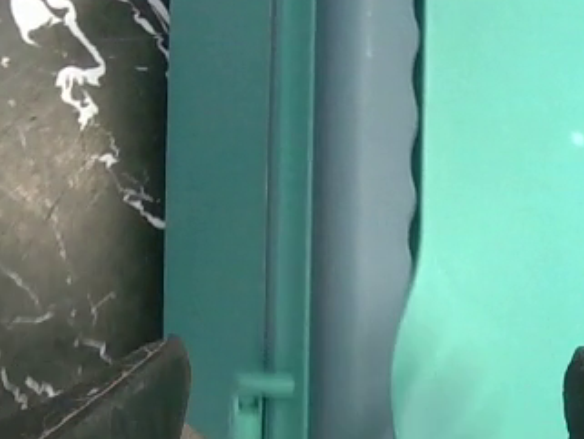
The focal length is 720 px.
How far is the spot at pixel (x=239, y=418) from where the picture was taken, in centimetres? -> about 18 centimetres
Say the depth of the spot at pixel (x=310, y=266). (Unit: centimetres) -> about 17 centimetres
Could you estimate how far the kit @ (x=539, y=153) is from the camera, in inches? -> about 7 inches
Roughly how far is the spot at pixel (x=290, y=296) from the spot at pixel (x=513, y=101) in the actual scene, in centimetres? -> about 8 centimetres
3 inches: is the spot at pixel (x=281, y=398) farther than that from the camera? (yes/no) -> yes
